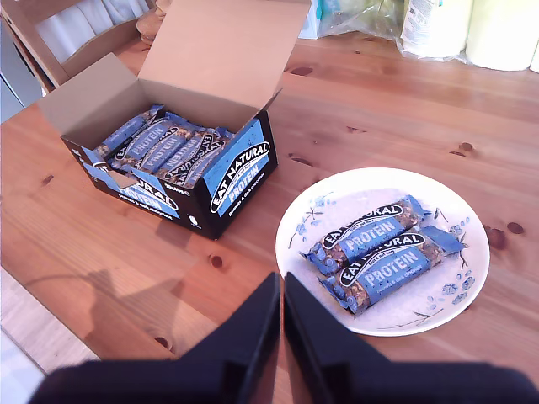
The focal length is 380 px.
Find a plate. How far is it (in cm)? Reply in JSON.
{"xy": [472, 287], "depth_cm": 31.8}
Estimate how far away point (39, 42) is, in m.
0.76
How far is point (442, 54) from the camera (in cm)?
60.8
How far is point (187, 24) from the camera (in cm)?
53.6
